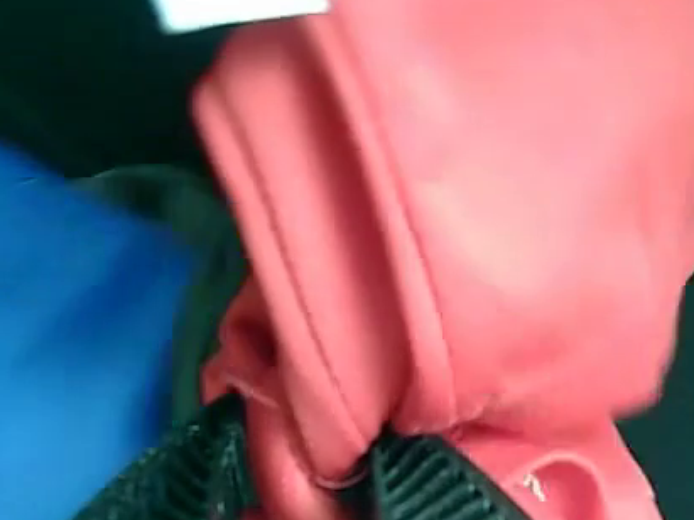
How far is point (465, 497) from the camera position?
0.322 ft

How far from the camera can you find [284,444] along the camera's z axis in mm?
114

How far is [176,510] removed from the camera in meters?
0.097

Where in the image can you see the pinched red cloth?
[321,296]

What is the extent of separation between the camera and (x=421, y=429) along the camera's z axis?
111 millimetres

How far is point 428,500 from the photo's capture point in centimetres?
9.8

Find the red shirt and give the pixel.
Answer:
(490,195)
